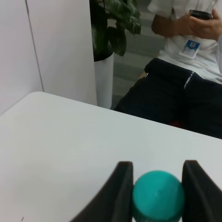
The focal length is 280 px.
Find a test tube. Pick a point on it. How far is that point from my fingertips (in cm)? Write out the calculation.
Where the fingertips would meet: at (158, 180), depth: about 12.4 cm
Test tube: at (158, 198), depth: about 11.0 cm
Ahead = object depth - fingertip depth = 11.0 - 12.4 = -1.4 cm
Right of the fingertips: about 0.0 cm
Down from the fingertips: about 0.4 cm
Total distance = sqrt(ahead^2 + right^2 + down^2) = sqrt((-1.4)^2 + 0.0^2 + 0.4^2) = 1.5 cm
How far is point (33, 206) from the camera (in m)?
0.47
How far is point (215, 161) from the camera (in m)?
0.58
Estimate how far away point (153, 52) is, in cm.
205.5
